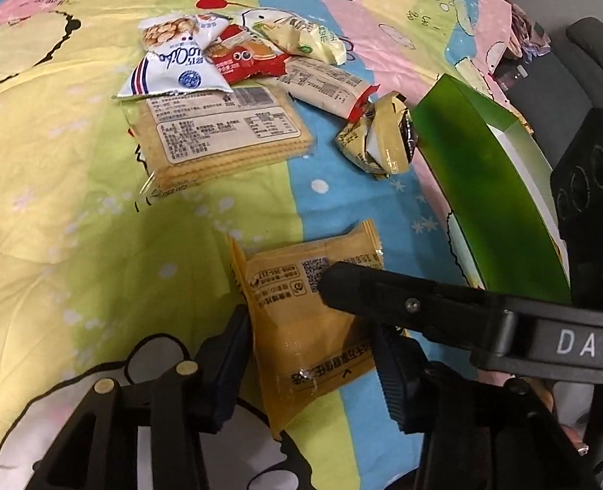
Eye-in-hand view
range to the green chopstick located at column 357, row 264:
not in view
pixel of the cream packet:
column 305, row 36
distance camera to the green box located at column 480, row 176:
19.6cm
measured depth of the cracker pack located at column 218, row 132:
14.1cm
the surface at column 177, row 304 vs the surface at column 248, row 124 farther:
the surface at column 248, row 124
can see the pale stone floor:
no
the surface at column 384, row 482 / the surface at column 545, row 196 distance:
37.5cm
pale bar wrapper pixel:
column 324, row 87
